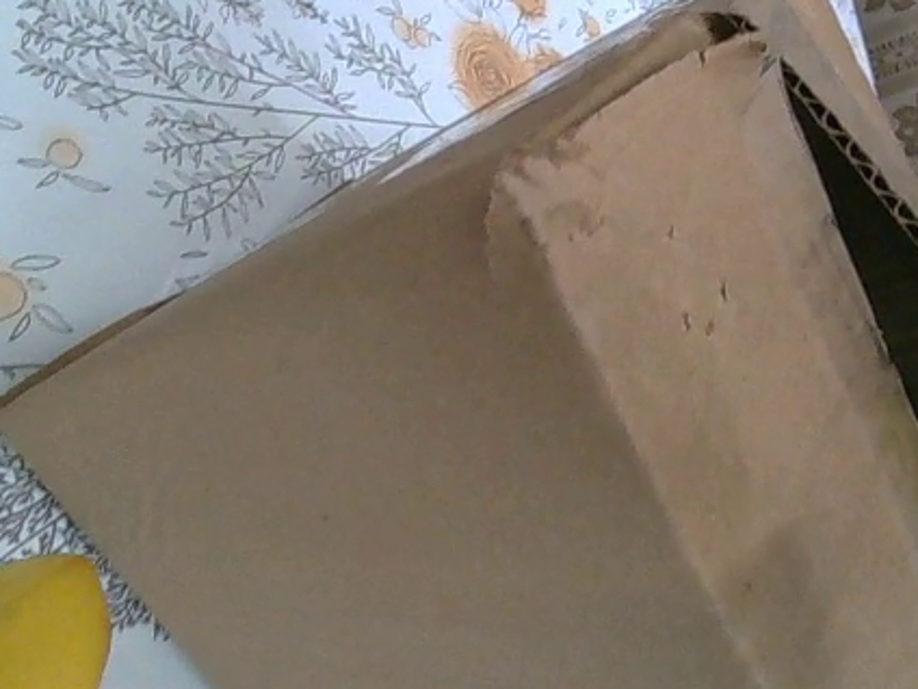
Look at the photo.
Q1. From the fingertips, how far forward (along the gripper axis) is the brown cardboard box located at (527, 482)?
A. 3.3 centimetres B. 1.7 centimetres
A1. B

